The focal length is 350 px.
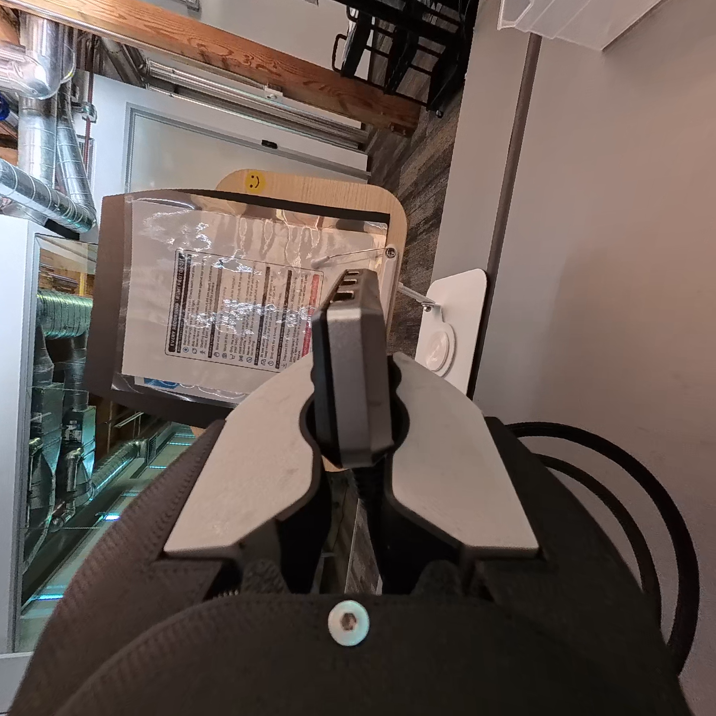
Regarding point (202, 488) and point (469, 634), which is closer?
point (469, 634)

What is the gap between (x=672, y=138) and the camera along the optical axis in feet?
0.861

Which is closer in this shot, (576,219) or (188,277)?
(576,219)

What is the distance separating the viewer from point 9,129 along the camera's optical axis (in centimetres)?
285.0

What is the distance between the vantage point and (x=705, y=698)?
0.184m

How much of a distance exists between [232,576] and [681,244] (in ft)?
1.069

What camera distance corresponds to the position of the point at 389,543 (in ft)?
0.244

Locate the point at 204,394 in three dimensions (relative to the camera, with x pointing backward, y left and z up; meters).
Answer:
(-0.429, 0.190, -0.048)

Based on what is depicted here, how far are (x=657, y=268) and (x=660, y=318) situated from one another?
0.038 m

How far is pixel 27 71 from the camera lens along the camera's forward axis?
234.3 cm

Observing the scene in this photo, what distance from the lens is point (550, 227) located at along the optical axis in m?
0.363

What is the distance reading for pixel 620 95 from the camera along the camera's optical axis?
1.019ft

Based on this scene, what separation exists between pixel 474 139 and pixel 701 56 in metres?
0.312

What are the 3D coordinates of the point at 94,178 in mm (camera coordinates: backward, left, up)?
(-3380, 2456, 1641)

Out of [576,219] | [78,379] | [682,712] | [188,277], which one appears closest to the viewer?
[682,712]

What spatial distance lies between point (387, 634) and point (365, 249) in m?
0.397

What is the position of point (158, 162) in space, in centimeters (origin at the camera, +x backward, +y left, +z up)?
(-360.3, 197.1, 189.5)

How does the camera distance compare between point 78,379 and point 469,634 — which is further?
point 78,379

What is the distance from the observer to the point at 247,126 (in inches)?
147.18

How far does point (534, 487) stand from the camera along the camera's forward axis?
74mm

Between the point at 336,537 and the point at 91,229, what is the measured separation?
11.747ft

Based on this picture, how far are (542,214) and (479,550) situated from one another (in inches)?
15.86

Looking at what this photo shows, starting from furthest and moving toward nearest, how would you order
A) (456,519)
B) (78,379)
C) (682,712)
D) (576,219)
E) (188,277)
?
(78,379)
(188,277)
(576,219)
(456,519)
(682,712)
